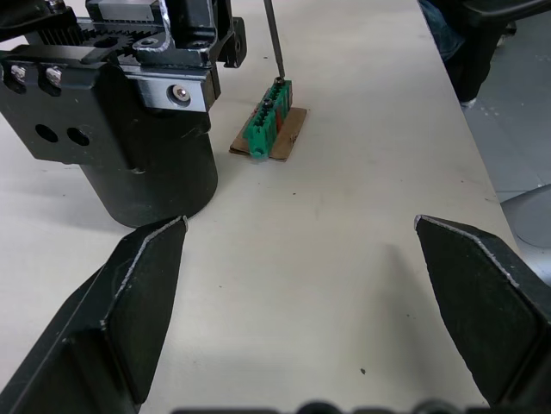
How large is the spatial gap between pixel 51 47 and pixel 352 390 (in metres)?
0.121

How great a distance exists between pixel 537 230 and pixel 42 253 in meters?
0.330

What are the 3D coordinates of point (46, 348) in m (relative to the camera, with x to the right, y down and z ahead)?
(-0.038, 0.023, 0.055)

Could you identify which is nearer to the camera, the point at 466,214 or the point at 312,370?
the point at 312,370

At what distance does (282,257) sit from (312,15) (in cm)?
22.4

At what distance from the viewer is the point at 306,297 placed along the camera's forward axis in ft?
0.362

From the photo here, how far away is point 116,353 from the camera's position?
0.060 m

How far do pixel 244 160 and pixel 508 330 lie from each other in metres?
0.120

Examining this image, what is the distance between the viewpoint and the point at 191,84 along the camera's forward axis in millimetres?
85

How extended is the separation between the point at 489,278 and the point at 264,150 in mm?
104

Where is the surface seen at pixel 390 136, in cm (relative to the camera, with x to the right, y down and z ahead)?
(5.4, -3.2, 16.2)

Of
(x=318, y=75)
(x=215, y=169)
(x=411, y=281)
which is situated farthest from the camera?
(x=318, y=75)

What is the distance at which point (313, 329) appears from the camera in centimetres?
10.3

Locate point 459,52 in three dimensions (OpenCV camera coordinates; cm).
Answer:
(44.9, -37.4, 83.7)

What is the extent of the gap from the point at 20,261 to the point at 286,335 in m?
0.103

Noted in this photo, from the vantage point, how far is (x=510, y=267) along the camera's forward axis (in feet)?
0.219

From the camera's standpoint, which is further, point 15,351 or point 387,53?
point 387,53

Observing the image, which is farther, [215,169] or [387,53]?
[387,53]

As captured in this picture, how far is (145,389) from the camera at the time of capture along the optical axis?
2.74 inches

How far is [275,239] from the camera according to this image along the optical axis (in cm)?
12.7

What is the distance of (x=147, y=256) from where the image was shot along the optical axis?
0.240 feet

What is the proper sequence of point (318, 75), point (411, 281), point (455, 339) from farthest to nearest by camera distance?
point (318, 75), point (411, 281), point (455, 339)

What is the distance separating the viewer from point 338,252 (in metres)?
0.121
